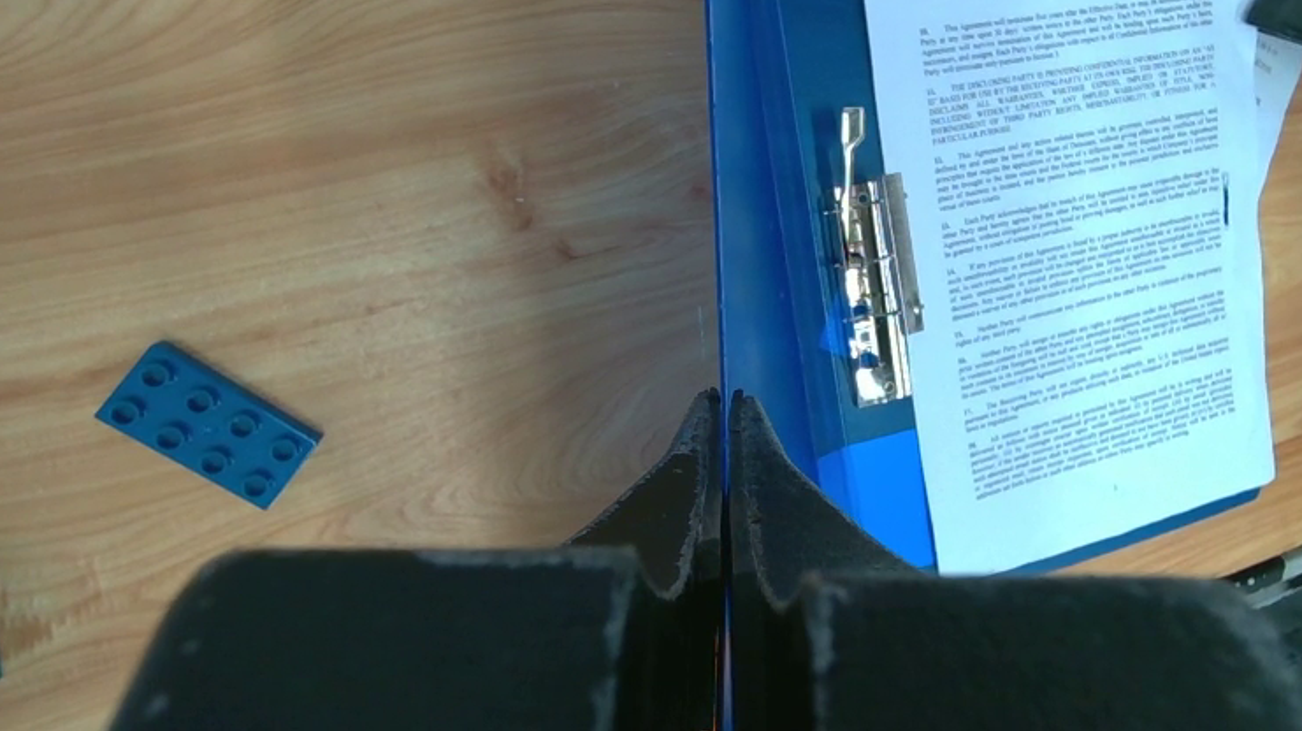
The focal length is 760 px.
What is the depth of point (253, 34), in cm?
26.3
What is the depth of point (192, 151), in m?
0.262
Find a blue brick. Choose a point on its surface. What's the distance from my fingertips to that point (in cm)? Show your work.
Where the fingertips would meet: at (726, 409), depth ≈ 14.9 cm
Blue brick: at (180, 408), depth ≈ 26.6 cm
Ahead = object depth - fingertip depth = 26.6 - 14.9 = 11.7 cm
Right of the fingertips ≈ -19.5 cm
Down from the fingertips ≈ 1.4 cm
Straight-line distance = sqrt(ahead^2 + right^2 + down^2) = sqrt(11.7^2 + (-19.5)^2 + 1.4^2) = 22.8 cm
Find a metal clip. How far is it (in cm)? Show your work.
Pixel: (877, 267)
Edge pixels: (859, 108), (892, 400)
Apparent span = sqrt((892 - 859)^2 + (400 - 108)^2) = 294 px
True span ≈ 13.1 cm
Distance from the camera = focal length * true span / apparent span = 760 * 13.1 / 294 = 33.9 cm
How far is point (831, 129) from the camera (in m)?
0.325
